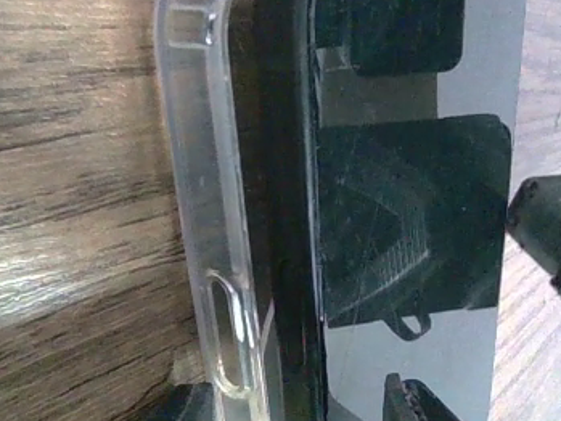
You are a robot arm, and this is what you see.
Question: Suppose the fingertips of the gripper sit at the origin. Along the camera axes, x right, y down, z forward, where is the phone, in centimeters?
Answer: [1.3, -6.0, -0.7]

